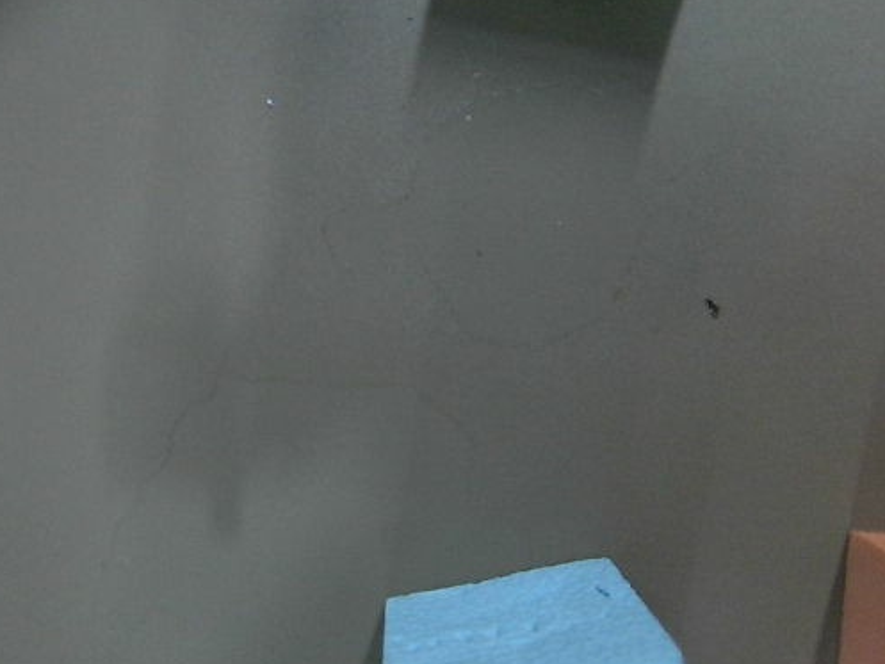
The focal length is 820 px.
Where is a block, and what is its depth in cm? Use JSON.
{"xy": [556, 648], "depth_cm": 16.6}
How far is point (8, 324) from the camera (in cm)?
22.0
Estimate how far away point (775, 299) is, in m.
0.210
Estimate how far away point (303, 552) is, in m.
0.216
